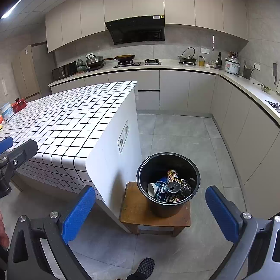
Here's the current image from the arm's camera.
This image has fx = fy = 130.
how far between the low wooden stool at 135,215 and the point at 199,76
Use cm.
186.3 cm
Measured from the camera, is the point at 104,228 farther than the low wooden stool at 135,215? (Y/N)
Y
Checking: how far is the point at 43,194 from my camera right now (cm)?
117.9 cm
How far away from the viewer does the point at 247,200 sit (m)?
0.823 m
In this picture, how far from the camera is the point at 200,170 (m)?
1.262 m
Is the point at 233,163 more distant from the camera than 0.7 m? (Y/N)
Y
